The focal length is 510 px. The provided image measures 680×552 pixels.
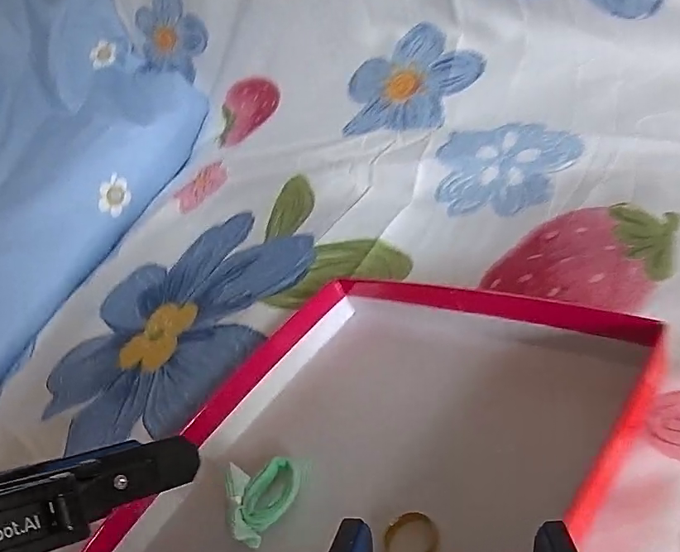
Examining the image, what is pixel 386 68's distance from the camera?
1.610 feet

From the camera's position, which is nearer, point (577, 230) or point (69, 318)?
point (577, 230)

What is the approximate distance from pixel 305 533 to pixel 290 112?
486 millimetres

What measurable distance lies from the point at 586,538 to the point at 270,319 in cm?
25.7

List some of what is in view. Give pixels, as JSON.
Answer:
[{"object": "gold ring", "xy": [410, 538]}]

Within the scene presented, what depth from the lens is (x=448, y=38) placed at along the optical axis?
17.68 inches

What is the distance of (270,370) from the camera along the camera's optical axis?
0.306 m

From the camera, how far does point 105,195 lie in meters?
0.607

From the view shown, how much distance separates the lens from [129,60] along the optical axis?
0.740 metres

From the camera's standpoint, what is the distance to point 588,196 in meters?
0.305

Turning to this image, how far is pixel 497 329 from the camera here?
0.246 metres

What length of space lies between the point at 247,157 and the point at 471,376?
43.0cm

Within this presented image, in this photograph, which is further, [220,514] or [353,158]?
[353,158]

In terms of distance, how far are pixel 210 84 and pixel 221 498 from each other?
23.39 inches

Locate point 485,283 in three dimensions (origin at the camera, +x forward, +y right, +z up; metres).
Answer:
(0.296, 0.086, -0.003)

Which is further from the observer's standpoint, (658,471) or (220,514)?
(220,514)

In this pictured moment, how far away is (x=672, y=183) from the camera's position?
0.271 metres

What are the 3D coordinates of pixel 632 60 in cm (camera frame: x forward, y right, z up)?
(35.1, 22.6, 19.7)
